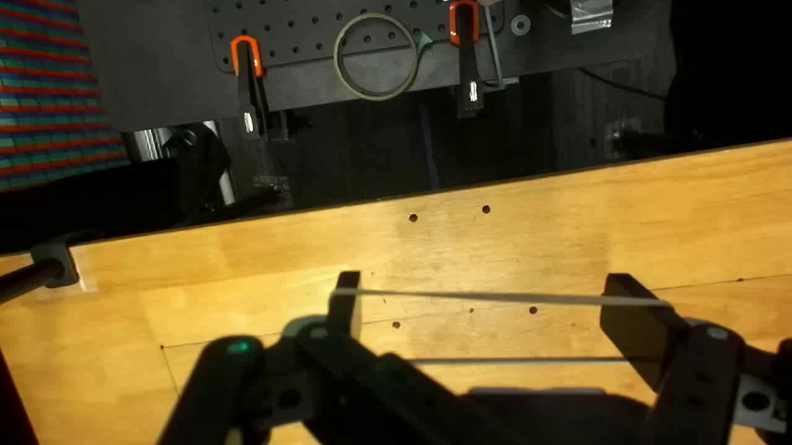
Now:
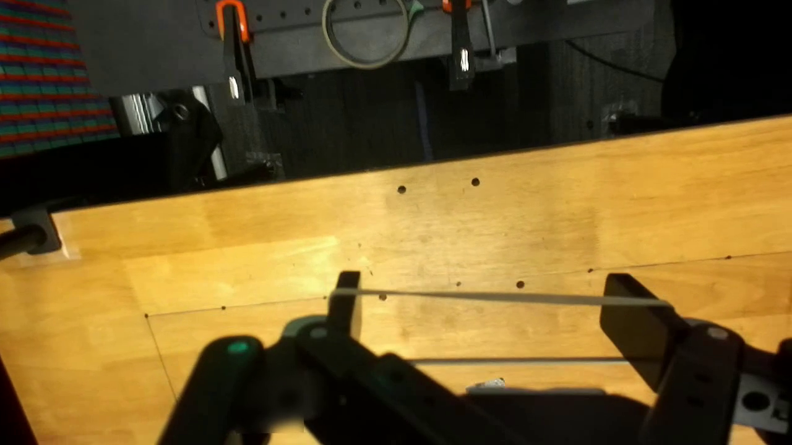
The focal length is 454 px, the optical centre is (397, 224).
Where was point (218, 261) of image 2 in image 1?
[233, 292]
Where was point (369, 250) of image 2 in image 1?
[382, 278]
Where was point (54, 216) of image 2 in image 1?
[72, 250]
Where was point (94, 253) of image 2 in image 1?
[111, 285]
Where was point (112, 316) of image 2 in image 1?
[128, 348]
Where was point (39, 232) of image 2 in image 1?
[57, 265]
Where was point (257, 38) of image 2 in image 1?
[270, 72]
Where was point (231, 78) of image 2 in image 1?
[246, 113]
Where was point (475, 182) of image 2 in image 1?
[486, 209]
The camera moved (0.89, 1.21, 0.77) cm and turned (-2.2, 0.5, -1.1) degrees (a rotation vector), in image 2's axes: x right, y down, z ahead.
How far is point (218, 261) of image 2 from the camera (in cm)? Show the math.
In image 1: (233, 292)
Lens distortion: small
Corrected for the turn = (233, 292) rotated by (2.2, -0.5, 1.1) degrees = (228, 271)
Parallax in x = 228 - 218 = 10 px
Pixels from centre = 228 - 397 = -169 px
Depth = (focal length * move right - pixels from centre * move ahead) / parallax = (454 * 0.89 - (-169) * 0.77) / 10 = (404.06 - (-130.13)) / 10 = 534.19 / 10 = 53.4 cm
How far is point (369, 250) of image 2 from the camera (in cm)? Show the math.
In image 1: (382, 278)
Lens distortion: small
Corrected for the turn = (382, 278) rotated by (2.2, -0.5, 1.1) degrees = (377, 260)
Parallax in y = 260 - 250 = 10 px
Pixels from centre = 260 - 224 = 36 px
Depth = (focal length * move down - pixels from centre * move ahead) / parallax = (454 * 1.21 - 36 * 0.77) / 10 = (549.34 - 27.72) / 10 = 521.62 / 10 = 52.2 cm
